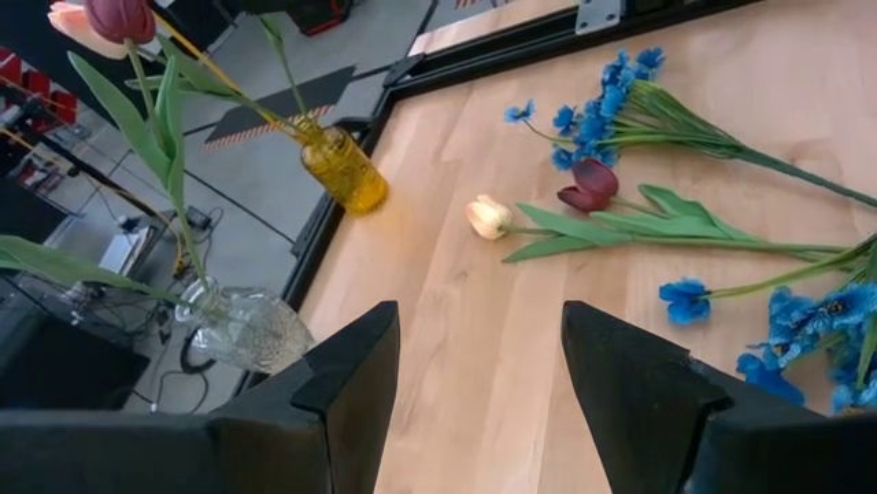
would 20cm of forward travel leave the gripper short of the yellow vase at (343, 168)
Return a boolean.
True
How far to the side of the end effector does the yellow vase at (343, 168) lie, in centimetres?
Left 12.4cm
